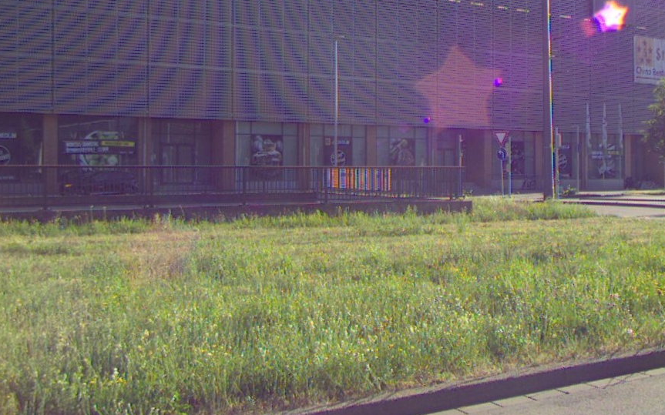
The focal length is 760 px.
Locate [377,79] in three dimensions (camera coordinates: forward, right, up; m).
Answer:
(52.97, 3.23, 8.66)

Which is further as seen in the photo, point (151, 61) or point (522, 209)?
point (151, 61)

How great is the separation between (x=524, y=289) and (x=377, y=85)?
46356 mm

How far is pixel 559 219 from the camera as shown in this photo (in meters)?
20.2

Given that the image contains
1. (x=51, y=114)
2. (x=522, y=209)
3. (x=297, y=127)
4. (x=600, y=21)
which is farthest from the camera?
(x=600, y=21)

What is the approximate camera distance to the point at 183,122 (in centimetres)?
4899

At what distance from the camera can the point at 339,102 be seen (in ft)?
169

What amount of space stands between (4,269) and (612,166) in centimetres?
6376

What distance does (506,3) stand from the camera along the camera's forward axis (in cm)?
6770

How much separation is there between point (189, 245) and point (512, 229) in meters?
7.29

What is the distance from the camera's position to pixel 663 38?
6777 cm

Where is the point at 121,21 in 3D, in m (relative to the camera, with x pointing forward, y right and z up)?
(44.14, -12.37, 10.49)

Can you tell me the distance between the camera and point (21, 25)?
136 feet

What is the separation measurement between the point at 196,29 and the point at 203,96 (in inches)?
156

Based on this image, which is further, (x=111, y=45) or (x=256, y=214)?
(x=111, y=45)

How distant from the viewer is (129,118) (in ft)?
148

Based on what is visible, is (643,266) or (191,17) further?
(191,17)

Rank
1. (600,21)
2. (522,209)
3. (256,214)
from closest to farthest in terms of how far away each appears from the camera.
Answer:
(256,214)
(522,209)
(600,21)

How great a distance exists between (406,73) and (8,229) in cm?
4129

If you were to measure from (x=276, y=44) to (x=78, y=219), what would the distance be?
33.5 metres

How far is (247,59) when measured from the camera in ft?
158

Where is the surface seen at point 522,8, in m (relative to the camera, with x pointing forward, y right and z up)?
(59.64, 15.20, 15.37)

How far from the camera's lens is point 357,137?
53543mm
